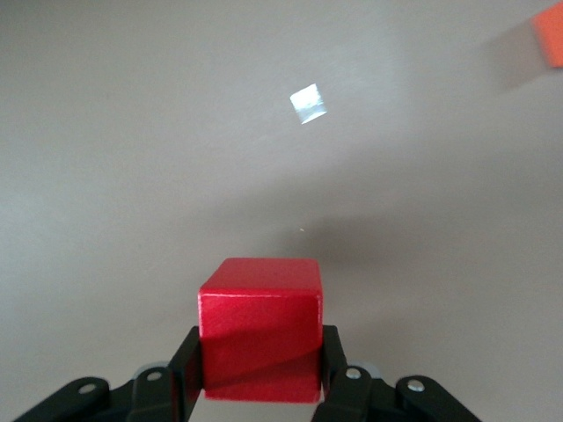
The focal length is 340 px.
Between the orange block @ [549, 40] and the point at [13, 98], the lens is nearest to the orange block @ [549, 40].
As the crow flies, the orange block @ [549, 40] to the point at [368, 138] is 17.2 centimetres.
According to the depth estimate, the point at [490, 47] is 30.4 centimetres from the camera.
